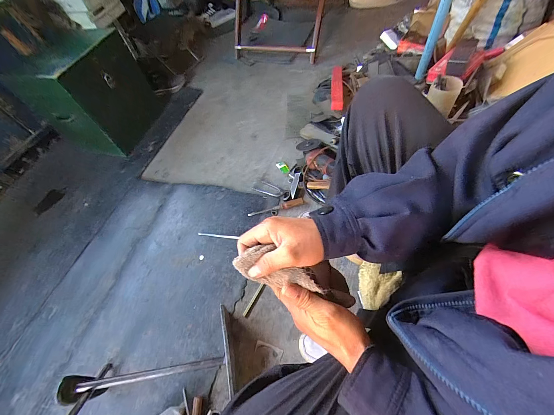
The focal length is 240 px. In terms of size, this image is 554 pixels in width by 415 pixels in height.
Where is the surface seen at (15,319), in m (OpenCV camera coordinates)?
(-0.799, 0.343, 0.738)

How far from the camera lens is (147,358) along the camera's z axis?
0.659 m

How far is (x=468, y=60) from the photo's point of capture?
0.670 meters

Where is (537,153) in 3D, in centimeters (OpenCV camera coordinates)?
(22.3, -4.6, 20.7)

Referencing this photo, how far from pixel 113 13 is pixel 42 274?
1.128 meters

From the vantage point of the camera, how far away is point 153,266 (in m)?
0.800

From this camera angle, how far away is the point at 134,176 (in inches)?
39.90

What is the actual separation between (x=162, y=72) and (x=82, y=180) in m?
0.625

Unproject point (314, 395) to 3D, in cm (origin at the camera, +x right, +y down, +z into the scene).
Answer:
(4.5, 22.7, 29.1)

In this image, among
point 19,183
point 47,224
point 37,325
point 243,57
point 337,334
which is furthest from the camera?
point 243,57

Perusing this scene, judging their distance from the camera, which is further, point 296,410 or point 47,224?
point 47,224

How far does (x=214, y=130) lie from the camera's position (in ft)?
3.695

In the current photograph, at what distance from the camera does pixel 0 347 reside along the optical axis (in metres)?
0.695

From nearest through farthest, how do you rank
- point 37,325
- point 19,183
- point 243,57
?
point 37,325, point 19,183, point 243,57

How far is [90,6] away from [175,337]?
1298 mm

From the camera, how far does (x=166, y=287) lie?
0.763 m

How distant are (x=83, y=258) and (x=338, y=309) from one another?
929 millimetres

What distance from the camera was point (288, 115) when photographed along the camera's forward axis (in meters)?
1.152

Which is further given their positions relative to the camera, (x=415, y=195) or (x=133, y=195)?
(x=133, y=195)

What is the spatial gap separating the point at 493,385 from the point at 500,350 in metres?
0.024

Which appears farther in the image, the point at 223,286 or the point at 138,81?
the point at 138,81

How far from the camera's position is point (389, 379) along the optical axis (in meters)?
0.250

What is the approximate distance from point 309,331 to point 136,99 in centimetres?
113.6
